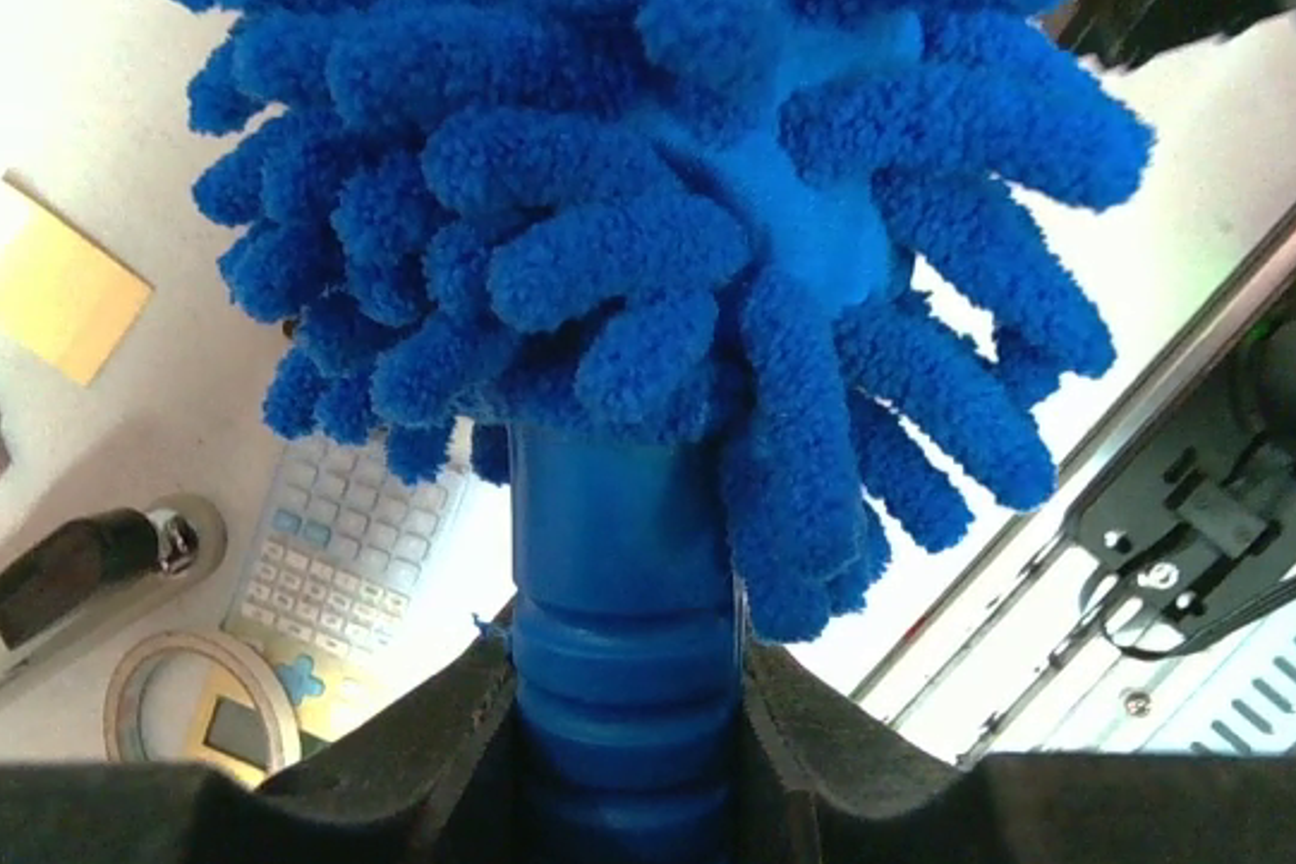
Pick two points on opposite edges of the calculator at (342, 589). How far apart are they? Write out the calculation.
Physical size ≈ 6.8 cm
Edge pixels: (250, 559), (409, 611)
Size in pixels = √((409 - 250)² + (611 - 559)²) = 167 px
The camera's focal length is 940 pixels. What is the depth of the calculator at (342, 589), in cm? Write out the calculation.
Distance from the camera = focal length · physical size / size in pixels = 940 · 6.8 / 167 = 38.3 cm
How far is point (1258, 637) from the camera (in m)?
0.349
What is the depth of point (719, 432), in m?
0.095
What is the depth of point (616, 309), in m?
0.087
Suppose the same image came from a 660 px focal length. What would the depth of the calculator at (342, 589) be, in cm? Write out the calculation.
Distance from the camera = focal length · physical size / size in pixels = 660 · 6.8 / 167 = 26.9 cm
